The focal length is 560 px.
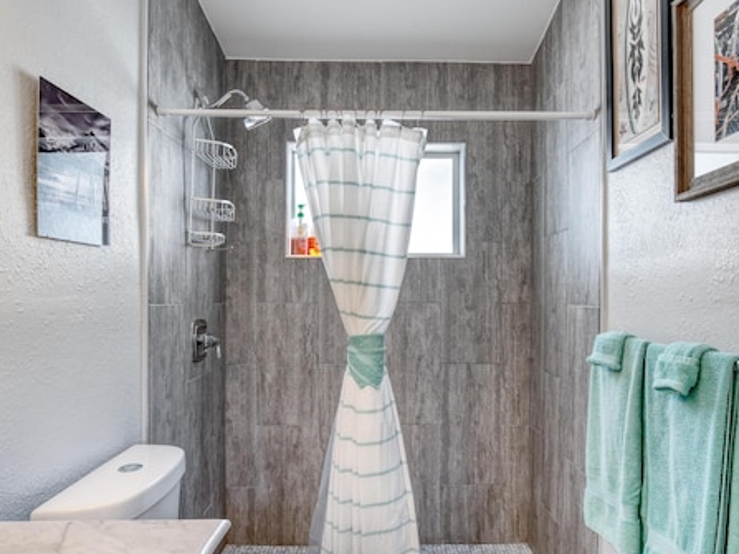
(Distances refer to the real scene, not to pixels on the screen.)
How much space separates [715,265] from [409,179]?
42.9 inches

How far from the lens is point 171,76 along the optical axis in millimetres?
2130

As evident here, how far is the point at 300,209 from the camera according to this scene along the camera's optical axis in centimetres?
289

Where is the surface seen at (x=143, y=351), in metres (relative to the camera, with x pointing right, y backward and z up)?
(-0.74, -1.83, -0.24)

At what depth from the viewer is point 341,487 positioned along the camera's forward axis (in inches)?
76.8

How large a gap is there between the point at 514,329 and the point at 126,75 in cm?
201

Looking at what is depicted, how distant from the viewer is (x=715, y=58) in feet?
3.97

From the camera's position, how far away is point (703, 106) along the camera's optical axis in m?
1.25

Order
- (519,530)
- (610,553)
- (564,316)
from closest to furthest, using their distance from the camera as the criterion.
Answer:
(610,553) < (564,316) < (519,530)

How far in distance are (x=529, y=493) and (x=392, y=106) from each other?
2047 mm

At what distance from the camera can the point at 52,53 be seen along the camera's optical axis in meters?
1.39

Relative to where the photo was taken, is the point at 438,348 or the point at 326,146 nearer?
the point at 326,146

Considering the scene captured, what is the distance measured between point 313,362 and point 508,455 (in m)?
1.08

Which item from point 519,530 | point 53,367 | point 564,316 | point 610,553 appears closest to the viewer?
point 53,367

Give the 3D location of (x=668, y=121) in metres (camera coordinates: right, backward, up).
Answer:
(0.73, -1.38, 0.38)

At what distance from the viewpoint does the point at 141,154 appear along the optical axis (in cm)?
190

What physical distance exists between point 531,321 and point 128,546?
2.28m

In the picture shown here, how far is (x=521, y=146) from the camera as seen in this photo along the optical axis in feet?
9.36

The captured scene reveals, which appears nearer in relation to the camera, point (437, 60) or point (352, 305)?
point (352, 305)

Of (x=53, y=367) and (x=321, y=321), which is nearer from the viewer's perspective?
(x=53, y=367)

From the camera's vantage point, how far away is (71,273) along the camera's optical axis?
1455 mm

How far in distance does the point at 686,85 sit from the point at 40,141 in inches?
58.9

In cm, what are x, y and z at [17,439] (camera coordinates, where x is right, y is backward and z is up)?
(-76, -120, -35)
